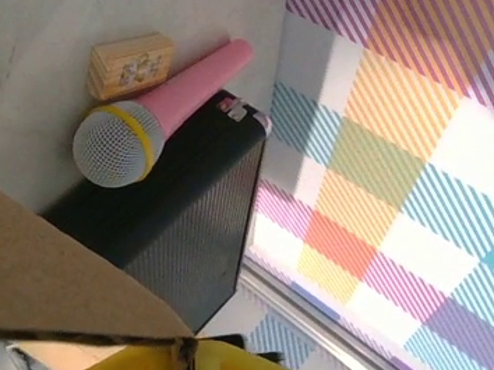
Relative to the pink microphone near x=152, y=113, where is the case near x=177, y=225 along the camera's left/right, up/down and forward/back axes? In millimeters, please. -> right 15, down 74, forward 37
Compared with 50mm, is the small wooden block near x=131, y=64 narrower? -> Yes.
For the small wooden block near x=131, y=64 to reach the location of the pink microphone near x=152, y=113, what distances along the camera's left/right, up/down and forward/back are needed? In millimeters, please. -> right 12, down 28, forward 14
